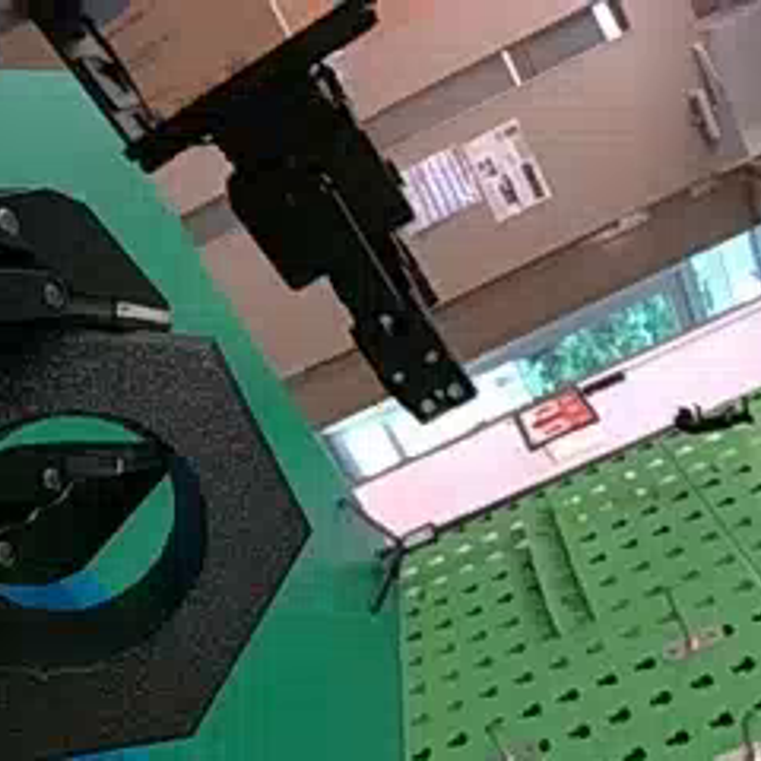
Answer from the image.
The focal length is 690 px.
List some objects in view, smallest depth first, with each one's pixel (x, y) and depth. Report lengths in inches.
- metal pegboard hook: [689, 642], 32.0 in
- red sign: [562, 413], 61.2 in
- white paper sheet: [502, 160], 89.0 in

